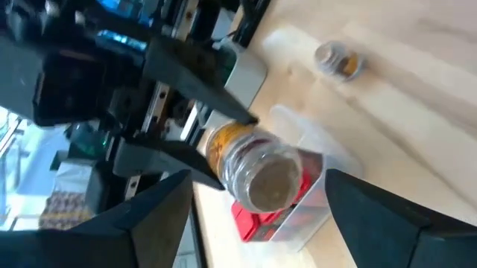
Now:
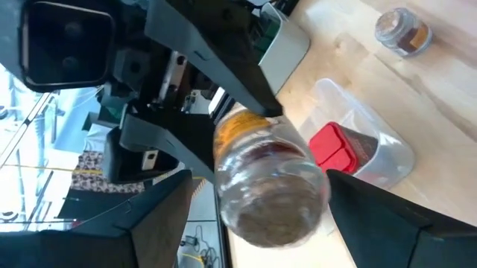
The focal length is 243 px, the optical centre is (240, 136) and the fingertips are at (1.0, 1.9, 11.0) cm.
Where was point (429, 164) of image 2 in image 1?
[373, 174]
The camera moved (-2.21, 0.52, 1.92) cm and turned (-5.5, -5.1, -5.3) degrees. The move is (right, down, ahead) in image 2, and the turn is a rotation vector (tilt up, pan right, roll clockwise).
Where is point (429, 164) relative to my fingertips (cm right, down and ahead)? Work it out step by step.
Match in image 1: (373, 174)
Lens distortion: small
With the camera's turn undone = (373, 174) rotated by (5.5, 5.1, 5.3) degrees = (397, 165)
Shift in x = 397 - 429 = -32 px
Pixels from centre = 397 - 240 = 157 px
Depth = (focal length * move right - pixels from centre * move ahead) / shift = (243 * (-2.21) - 157 * 1.92) / (-32) = (-537.03 - 301.44) / (-32) = -838.47 / (-32) = 26.2 cm
Right of the camera ≈ 20.7 cm
Down from the camera ≈ 3.1 cm
From the fingertips = (right, down, depth) - fingertips = (20.7, 3.1, 26.2) - (1.0, 1.9, 11.0) = (19.7, 1.2, 15.2) cm
Is that point where the fingertips would close? no
